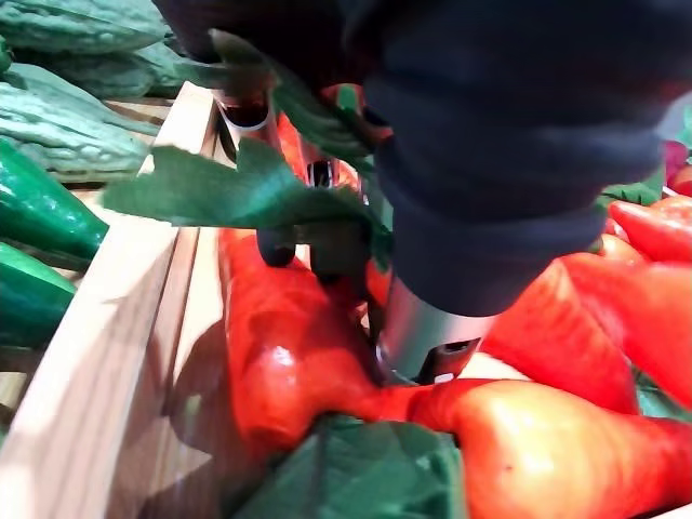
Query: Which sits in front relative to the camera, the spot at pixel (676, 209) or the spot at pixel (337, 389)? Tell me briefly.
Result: It looks like the spot at pixel (337, 389) is nearer.
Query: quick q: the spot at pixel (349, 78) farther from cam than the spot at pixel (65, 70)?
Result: Nope.
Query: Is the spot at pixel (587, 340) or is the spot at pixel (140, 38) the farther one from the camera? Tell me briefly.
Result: The spot at pixel (140, 38) is further.
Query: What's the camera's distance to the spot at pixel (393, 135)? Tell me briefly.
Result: Around 6.1 cm.
